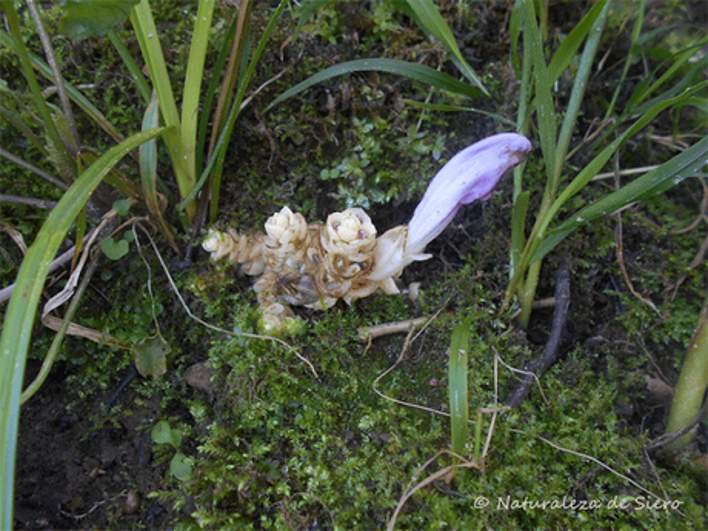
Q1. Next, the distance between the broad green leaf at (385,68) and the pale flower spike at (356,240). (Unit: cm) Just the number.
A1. 6.1

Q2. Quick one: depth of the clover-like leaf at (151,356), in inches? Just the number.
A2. 6.5

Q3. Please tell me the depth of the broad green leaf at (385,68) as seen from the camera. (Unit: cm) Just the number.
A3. 16.4

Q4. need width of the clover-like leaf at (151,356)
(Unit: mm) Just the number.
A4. 11

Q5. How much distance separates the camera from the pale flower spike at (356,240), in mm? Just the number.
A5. 143

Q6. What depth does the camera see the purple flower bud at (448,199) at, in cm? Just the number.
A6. 14.6

